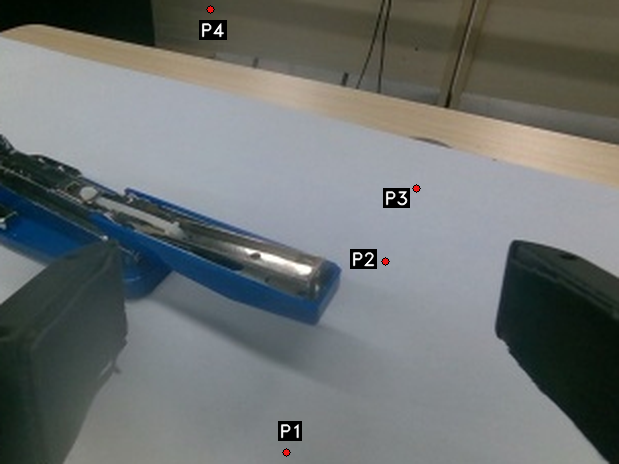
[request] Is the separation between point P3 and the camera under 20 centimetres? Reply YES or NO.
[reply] NO
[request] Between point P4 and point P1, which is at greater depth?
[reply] point P4
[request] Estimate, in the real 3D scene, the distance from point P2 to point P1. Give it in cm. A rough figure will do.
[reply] 11
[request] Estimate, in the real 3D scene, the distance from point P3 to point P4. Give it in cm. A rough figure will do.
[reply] 144
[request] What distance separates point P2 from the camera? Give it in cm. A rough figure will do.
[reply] 22
